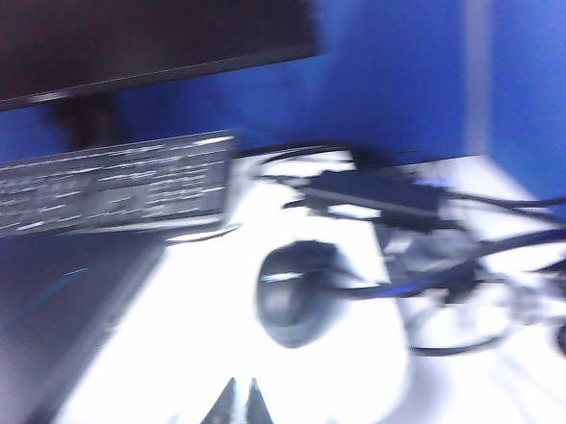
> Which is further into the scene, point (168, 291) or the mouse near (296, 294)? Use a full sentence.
Between point (168, 291) and the mouse near (296, 294), the object deeper in the scene is point (168, 291).
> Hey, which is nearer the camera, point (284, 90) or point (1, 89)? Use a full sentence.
Weighing point (284, 90) against point (1, 89) for camera distance, the nearer is point (1, 89).
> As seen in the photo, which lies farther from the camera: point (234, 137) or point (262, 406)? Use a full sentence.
Between point (234, 137) and point (262, 406), the more distant from the lens is point (234, 137).
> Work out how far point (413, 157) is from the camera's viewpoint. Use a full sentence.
From where the picture was taken, point (413, 157) is about 64 cm away.
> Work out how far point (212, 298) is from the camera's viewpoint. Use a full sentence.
The distance between the lens and point (212, 298) is 32 cm.
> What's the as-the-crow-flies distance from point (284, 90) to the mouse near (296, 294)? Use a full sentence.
The segment joining point (284, 90) and the mouse near (296, 294) has a length of 41 cm.
